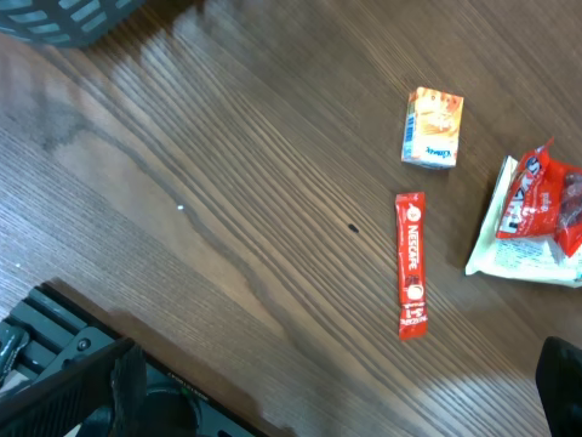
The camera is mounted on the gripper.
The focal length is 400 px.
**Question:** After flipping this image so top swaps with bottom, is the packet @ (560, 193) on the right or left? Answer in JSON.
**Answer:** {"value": "right"}

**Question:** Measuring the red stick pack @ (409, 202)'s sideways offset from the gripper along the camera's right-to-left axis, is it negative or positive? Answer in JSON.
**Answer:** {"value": "negative"}

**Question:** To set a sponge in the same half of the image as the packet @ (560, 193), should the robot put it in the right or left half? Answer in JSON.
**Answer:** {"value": "right"}

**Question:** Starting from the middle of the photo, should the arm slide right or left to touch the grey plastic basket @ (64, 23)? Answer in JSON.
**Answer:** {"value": "left"}

